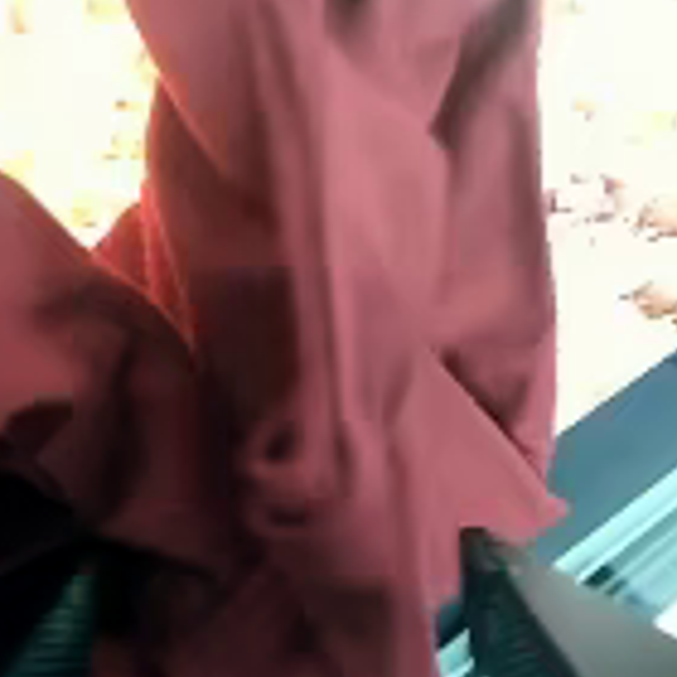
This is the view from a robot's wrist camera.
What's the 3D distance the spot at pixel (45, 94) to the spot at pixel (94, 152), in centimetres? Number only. 1.7
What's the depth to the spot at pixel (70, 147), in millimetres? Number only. 264
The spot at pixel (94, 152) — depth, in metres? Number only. 0.267
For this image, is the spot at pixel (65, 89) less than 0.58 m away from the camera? yes
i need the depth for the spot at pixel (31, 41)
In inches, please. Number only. 10.0
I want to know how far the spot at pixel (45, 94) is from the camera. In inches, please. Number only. 10.1
